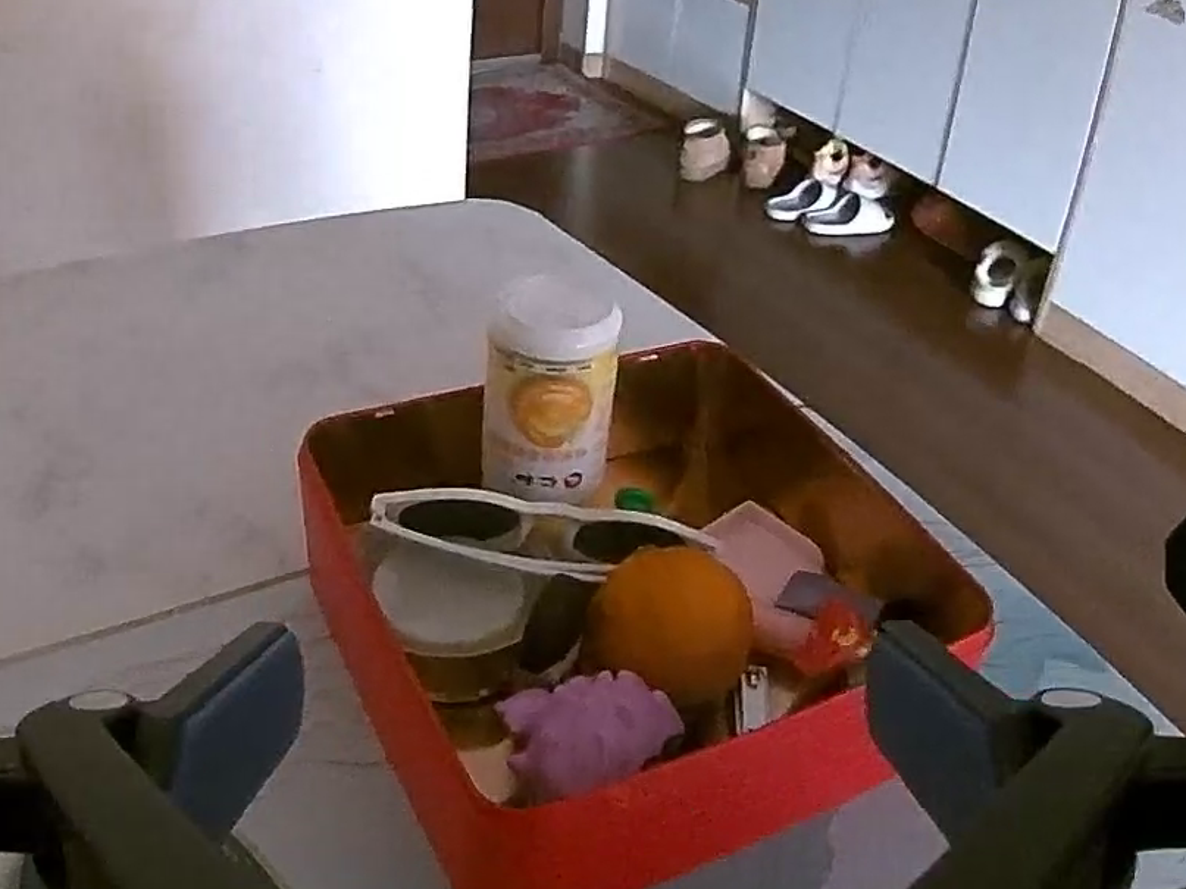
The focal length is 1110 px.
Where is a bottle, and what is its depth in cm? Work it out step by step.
Pixel: (551, 362)
Opposite edges: (535, 500), (560, 280)
Size in the image = √((560 − 535)² + (500 − 280)²) = 221 px
True size ≈ 7.8 cm
Distance from the camera = focal length × true size / size in the image = 1110 × 7.8 / 221 = 39.2 cm
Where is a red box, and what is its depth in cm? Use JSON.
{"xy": [707, 435], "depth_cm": 48.0}
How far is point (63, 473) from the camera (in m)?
0.445
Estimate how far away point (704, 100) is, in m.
2.912
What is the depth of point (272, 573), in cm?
41.2
